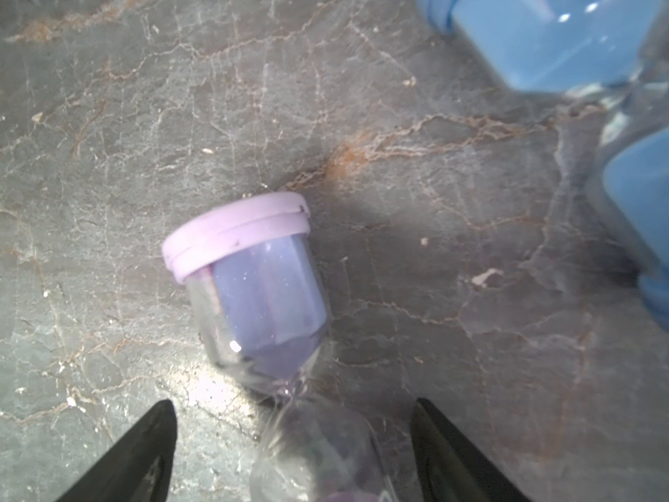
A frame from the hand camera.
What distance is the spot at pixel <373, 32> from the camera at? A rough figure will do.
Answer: 4 in
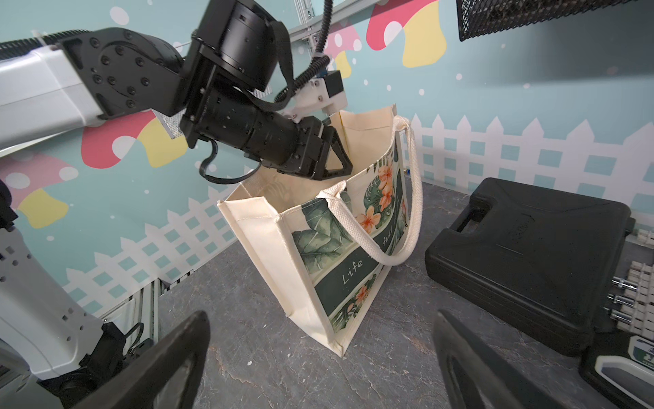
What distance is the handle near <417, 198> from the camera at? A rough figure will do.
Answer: 14 in
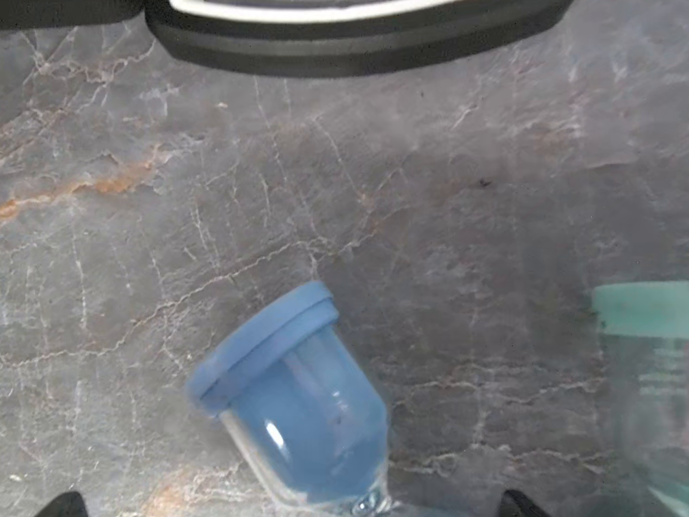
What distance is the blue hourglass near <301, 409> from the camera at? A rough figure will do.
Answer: 4 in
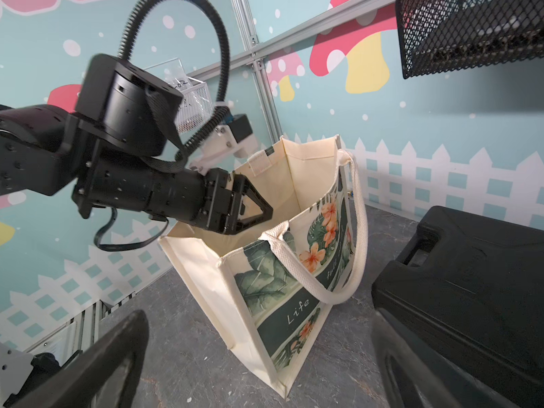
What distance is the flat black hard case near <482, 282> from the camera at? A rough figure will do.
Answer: 13 in
